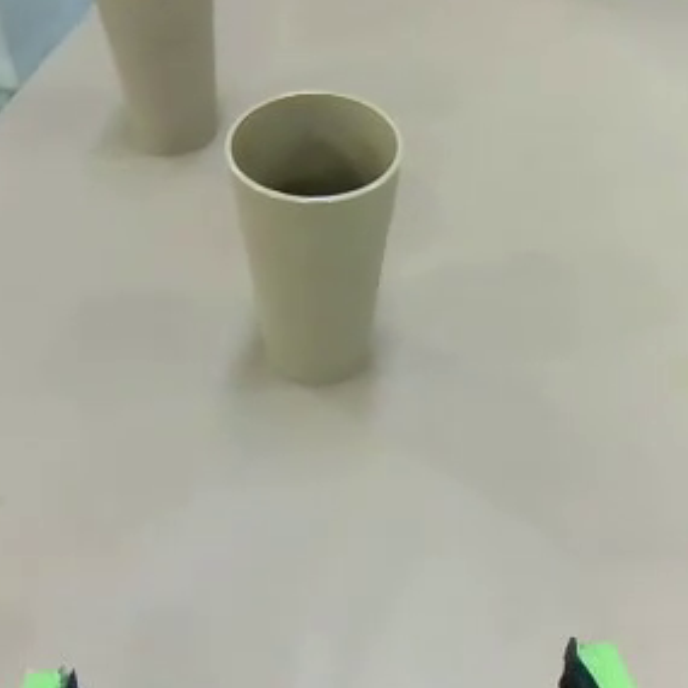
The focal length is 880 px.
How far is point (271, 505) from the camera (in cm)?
48.6
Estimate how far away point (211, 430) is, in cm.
51.7
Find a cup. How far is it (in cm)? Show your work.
Position in the image: (315, 160)
Endpoints: (245, 238), (385, 238)
Span in the image = 385 - 245 = 140 px
True span ~ 7.0 cm
Depth = focal length * true span / span in the image = 880 * 7.0 / 140 = 44.0 cm
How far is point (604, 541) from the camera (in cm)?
45.6
